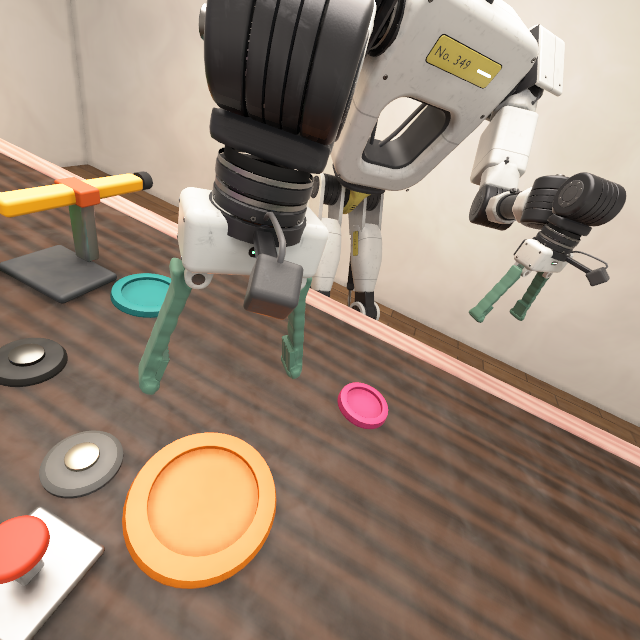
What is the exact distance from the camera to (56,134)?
97.79 inches

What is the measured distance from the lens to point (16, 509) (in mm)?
358

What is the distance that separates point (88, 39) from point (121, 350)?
9.509ft

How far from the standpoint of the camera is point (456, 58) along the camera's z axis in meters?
0.769

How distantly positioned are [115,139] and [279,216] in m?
3.144

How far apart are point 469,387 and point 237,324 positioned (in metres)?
0.533

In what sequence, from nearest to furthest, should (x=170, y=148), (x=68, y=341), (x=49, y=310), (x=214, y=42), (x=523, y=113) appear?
(x=214, y=42) → (x=68, y=341) → (x=49, y=310) → (x=523, y=113) → (x=170, y=148)

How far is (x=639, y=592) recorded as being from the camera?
19.57 inches

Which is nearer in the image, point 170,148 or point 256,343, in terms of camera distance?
point 256,343

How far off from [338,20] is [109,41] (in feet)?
10.023

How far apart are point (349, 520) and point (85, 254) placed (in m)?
0.673

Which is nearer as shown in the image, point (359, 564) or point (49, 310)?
point (359, 564)

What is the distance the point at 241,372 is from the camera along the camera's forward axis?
59.4 centimetres

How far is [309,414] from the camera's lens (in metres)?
0.568

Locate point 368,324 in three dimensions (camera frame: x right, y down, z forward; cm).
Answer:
(11.9, 1.1, 82.3)

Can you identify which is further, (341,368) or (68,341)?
(341,368)

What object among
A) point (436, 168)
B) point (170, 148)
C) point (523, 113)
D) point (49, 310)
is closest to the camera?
point (49, 310)

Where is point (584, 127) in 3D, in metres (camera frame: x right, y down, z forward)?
(1.277, -0.929, 1.614)

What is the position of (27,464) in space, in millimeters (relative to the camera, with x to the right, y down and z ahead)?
(-343, 170, 392)

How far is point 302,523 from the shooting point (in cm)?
43.2

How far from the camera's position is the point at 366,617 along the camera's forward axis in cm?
37.6

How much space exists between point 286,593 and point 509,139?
1.083m

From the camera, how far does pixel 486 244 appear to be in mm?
2017
